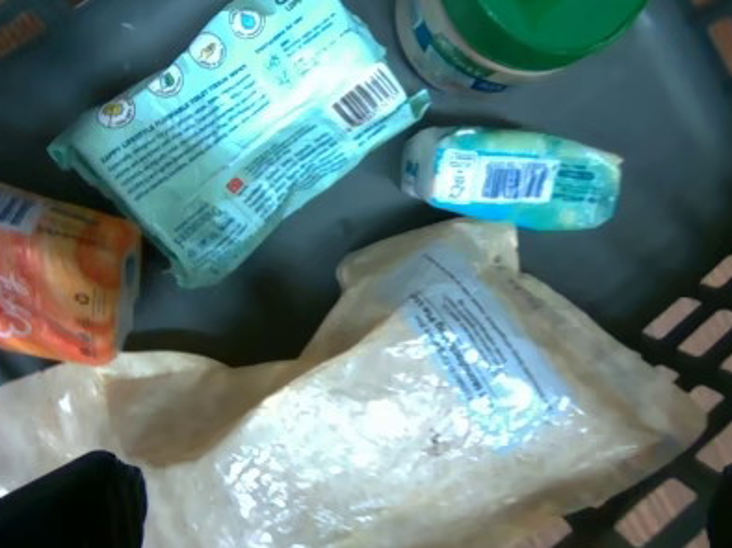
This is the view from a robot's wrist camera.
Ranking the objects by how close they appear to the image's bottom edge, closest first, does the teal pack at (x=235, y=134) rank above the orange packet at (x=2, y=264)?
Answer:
no
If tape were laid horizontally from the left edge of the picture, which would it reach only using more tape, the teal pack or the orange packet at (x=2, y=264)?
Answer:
the teal pack
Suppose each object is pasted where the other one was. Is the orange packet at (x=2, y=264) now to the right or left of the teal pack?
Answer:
right
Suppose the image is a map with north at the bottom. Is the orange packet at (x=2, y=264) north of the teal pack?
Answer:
yes
